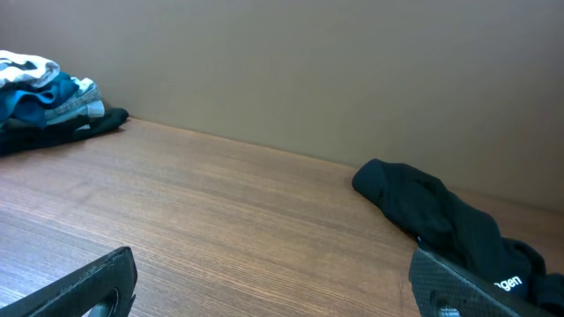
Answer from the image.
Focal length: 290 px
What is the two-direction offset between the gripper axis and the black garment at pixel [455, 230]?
right: 8.8 inches, down: 6.4 inches
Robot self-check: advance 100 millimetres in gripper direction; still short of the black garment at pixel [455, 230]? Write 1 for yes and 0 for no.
1
